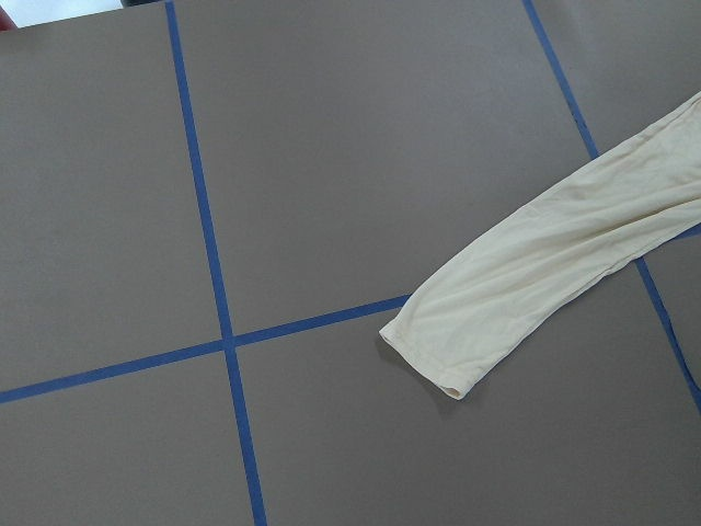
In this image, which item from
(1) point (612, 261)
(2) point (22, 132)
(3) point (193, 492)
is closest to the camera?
(3) point (193, 492)

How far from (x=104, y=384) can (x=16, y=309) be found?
0.113 meters

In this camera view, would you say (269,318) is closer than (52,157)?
Yes

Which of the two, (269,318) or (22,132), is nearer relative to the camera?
(269,318)

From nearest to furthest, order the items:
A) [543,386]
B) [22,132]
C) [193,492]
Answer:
[193,492] < [543,386] < [22,132]

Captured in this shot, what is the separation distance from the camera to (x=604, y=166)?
0.520 meters

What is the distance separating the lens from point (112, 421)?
17.47 inches

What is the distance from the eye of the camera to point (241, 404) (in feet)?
1.476

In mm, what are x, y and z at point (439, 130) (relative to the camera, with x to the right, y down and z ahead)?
(93, -141, 534)

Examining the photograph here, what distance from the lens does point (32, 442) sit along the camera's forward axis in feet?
1.435

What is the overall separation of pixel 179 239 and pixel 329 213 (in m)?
0.148

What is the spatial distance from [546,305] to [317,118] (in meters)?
0.296

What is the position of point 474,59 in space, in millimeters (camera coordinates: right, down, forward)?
(136, -227, 561)

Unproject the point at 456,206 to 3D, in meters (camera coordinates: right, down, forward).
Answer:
(0.105, -0.059, 0.509)

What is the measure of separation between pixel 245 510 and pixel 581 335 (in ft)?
1.101

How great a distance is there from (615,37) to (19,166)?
2.149 ft

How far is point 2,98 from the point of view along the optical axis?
1.758 feet

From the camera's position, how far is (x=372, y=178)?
516 millimetres

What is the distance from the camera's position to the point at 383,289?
19.03 inches

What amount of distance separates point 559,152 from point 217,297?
37.5cm

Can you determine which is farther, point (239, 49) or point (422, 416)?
point (239, 49)

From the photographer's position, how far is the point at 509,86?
55.2 cm

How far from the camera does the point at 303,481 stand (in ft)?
1.420
